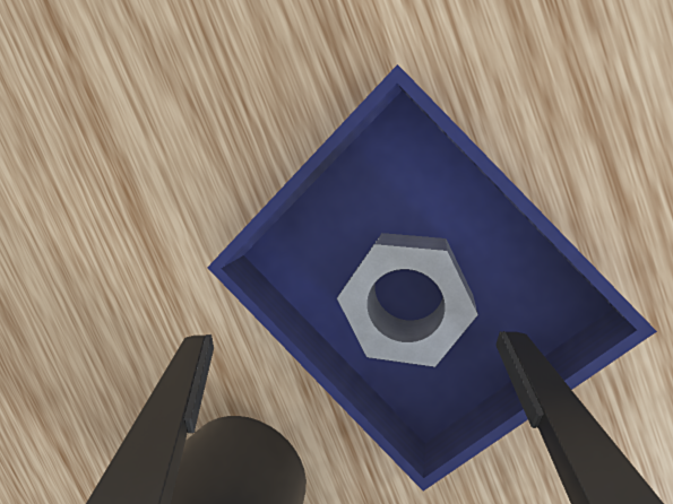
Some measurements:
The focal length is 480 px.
The distance between the lens and the nut at pixel (x=408, y=333) is 162 millimeters.
The distance separating the spot at (x=87, y=217) and the spot at (x=59, y=218) is roughly 14 millimeters.
The distance from the camera to the tray at pixel (x=486, y=246) is 164 millimeters.
From the viewpoint of this photo, the spot at (x=272, y=342) is 192 millimeters away.
Comparing the spot at (x=10, y=492) with the spot at (x=338, y=426), the nearer to the camera is the spot at (x=338, y=426).
The spot at (x=351, y=120) sits 144 millimeters from the camera.
In camera coordinates, the spot at (x=114, y=298) has a depth of 202 millimeters.
